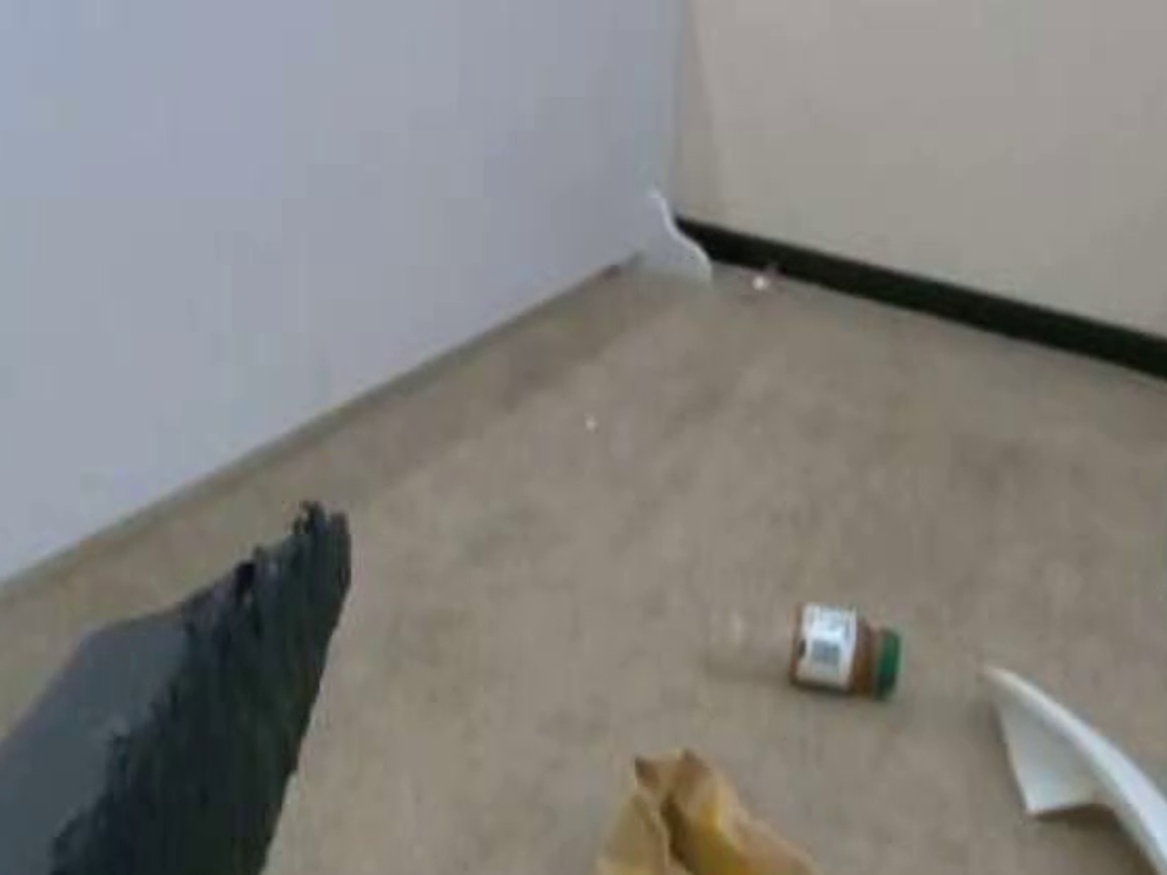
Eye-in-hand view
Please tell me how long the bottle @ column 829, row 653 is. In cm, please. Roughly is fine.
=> Roughly 9 cm at its longest.
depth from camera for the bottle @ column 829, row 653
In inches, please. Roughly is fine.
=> It's about 35 in away.
